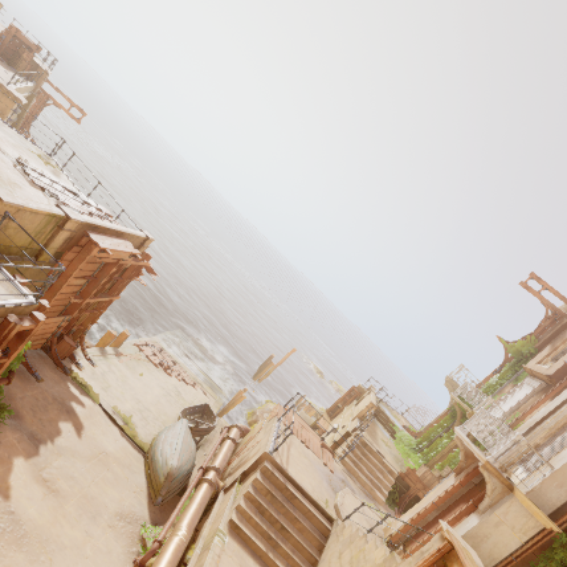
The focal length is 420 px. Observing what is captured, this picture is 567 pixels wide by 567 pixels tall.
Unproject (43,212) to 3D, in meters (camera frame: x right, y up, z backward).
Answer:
(-5.68, 1.62, -9.69)

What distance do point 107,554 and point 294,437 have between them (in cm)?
852

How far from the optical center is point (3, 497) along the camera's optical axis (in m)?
7.84

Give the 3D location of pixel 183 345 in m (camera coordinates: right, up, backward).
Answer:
(-8.43, -5.24, -34.10)

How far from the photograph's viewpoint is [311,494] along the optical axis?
13.1 meters

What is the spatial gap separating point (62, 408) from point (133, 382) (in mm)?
6906

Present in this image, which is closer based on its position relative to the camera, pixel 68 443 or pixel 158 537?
pixel 158 537

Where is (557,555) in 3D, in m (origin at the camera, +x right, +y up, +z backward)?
(6.94, -7.02, -10.82)

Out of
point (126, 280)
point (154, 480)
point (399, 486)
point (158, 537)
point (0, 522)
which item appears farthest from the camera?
point (399, 486)

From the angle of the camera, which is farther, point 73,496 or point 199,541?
point 199,541

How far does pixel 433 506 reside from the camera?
1404cm

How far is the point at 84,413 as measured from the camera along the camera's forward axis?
1265cm

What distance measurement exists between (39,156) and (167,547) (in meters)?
16.2

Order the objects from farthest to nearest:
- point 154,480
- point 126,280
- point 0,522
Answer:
point 126,280
point 154,480
point 0,522

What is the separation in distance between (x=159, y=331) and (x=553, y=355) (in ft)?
89.4

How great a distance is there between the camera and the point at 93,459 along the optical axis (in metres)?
11.4

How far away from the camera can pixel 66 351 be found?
14378 mm

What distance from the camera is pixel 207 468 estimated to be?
13.9 metres

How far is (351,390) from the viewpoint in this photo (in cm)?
3155

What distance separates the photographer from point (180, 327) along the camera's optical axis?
131ft

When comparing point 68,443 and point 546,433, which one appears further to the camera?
point 546,433

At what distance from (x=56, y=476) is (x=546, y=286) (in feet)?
94.3

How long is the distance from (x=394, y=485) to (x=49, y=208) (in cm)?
1838
